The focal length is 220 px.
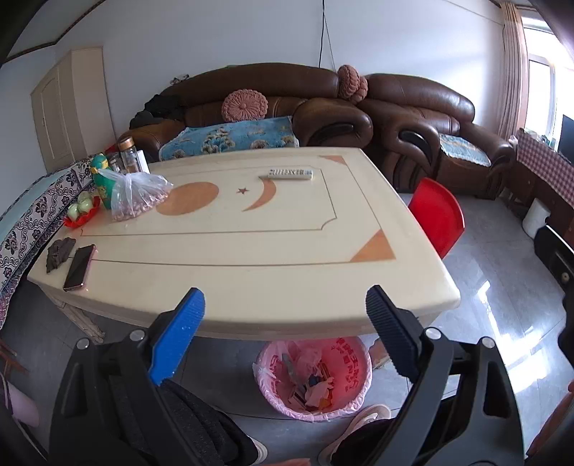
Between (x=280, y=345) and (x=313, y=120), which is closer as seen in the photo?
(x=280, y=345)

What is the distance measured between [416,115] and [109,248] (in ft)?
5.755

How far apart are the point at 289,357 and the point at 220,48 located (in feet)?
7.695

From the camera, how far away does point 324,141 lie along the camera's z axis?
49.34 inches

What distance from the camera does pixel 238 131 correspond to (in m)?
1.307

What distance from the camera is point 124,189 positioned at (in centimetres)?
52.5

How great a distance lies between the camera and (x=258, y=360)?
0.432 meters

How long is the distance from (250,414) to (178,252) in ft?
1.814

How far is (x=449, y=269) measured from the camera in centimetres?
91.4

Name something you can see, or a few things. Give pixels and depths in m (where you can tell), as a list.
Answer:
- cream table (250, 251): 0.437 m
- white remote (290, 174): 0.663 m
- phone (79, 267)
- pink bag (349, 363): 0.489 m
- red chair (437, 214): 0.579 m

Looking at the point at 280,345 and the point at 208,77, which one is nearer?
the point at 280,345

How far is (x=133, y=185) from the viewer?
532 millimetres

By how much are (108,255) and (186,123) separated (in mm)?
1603

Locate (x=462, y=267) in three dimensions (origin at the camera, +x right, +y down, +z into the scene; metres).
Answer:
(0.956, 0.200, 0.909)

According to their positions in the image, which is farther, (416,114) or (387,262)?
(416,114)

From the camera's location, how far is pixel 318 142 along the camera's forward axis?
49.70 inches

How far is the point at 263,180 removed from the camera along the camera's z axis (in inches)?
26.75

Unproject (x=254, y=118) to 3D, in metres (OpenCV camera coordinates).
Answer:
(-0.250, -0.854, 1.508)
